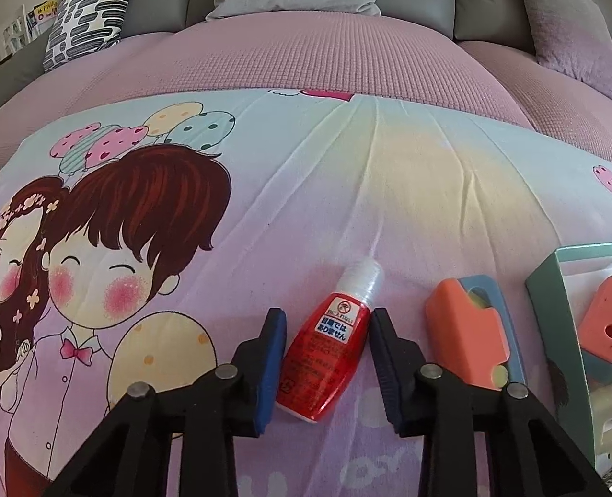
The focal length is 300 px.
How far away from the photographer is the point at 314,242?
150 mm

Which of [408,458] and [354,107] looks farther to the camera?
[354,107]

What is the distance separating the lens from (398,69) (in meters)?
0.31

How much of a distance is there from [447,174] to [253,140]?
0.14 meters

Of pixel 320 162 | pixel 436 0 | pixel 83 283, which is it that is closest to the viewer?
pixel 83 283

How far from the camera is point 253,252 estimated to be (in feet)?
0.48

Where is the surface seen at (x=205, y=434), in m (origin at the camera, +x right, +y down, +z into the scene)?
(-0.024, 0.044, 0.056)

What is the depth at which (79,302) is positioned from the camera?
0.430ft

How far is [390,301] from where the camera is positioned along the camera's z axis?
131 millimetres

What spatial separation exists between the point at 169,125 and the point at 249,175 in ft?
0.36

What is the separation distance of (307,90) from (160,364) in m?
0.26

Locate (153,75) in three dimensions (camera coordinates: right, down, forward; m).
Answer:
(-0.231, -0.252, 0.337)

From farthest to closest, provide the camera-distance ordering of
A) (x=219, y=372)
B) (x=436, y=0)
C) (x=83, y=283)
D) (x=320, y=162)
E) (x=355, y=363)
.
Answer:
1. (x=436, y=0)
2. (x=320, y=162)
3. (x=83, y=283)
4. (x=355, y=363)
5. (x=219, y=372)

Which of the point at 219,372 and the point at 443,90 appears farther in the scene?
the point at 443,90

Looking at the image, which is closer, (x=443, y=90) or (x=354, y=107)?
(x=354, y=107)

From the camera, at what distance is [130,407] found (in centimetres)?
6.2

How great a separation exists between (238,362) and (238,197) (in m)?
0.10

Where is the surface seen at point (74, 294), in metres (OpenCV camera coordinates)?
(-0.137, 0.028, 0.133)

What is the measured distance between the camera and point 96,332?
0.12m

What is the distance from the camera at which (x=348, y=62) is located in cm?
31.2

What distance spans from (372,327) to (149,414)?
0.09 m

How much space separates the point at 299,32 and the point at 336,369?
1.576ft

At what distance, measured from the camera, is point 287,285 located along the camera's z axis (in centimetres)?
13.7
